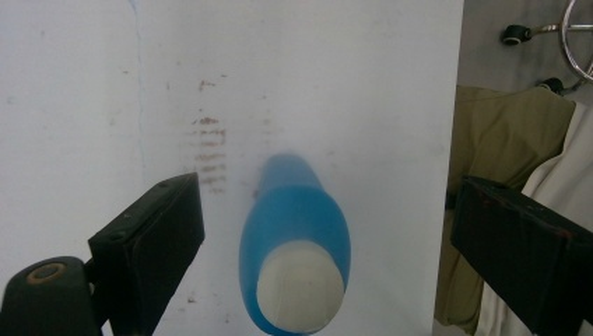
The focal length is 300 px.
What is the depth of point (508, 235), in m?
0.07
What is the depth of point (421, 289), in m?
0.33
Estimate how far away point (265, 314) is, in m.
0.12
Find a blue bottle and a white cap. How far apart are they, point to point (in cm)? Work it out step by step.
Blue bottle: pixel (295, 240), depth ≈ 12.5 cm
White cap: pixel (299, 283), depth ≈ 11.0 cm
Offset across the image ≈ 1.2 cm
Depth offset = 12.5 − 11.0 = 1.5 cm
Distance = √(offset across the image² + depth offset²) = √(1.2² + 1.5²) = 1.9 cm
